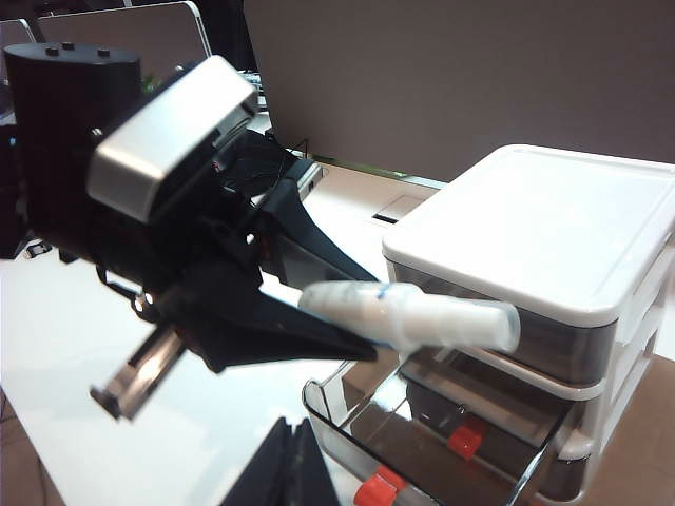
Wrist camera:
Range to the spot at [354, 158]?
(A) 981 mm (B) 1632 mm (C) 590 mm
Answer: (A)
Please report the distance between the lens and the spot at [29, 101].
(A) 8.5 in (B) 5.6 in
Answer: (A)
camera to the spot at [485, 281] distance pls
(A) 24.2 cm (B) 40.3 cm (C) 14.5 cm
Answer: (A)
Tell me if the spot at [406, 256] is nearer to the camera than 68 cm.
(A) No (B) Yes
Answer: (B)
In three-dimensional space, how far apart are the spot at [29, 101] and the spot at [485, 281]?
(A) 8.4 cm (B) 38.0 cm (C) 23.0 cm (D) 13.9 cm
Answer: (C)
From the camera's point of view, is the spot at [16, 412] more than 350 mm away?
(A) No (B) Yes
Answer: (B)
